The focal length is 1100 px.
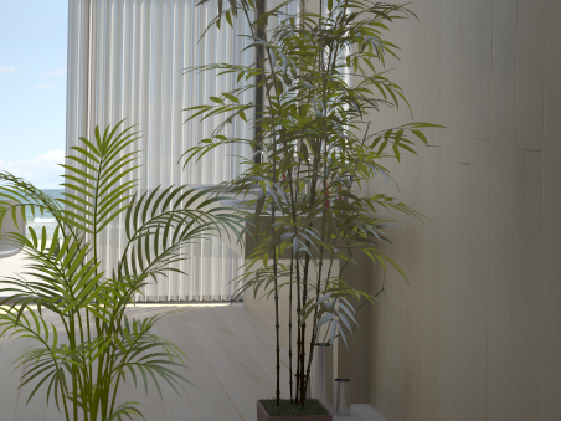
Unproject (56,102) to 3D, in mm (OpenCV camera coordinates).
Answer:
(-3477, -1673, 16861)

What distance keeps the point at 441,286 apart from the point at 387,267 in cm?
62

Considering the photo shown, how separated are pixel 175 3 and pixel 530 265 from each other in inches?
169

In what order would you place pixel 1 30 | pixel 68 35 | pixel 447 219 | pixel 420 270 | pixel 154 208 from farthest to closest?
pixel 1 30 → pixel 68 35 → pixel 420 270 → pixel 447 219 → pixel 154 208

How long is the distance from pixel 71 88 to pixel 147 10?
0.68 meters

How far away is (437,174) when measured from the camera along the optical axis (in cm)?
380

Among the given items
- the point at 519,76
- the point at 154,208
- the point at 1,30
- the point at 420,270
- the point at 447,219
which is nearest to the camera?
the point at 519,76

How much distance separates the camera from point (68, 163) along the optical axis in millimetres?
6805

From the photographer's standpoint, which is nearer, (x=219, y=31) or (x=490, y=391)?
(x=490, y=391)

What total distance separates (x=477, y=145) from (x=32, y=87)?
558 inches

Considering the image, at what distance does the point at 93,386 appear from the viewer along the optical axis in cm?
356

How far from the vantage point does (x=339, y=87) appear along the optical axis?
10.5 ft

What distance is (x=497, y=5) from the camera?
326 cm

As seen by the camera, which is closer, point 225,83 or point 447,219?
point 447,219

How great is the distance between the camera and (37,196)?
3.15 m

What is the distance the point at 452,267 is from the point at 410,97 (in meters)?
0.74

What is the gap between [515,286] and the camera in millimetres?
3158

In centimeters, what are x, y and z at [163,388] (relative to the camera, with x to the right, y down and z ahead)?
(-51, 76, 483)

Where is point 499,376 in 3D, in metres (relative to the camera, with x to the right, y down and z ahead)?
(0.64, 0.48, 3.28)

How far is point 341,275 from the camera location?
459cm

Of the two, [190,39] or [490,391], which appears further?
[190,39]

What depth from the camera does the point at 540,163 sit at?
2.98 meters

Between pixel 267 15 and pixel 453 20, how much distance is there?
0.81 meters
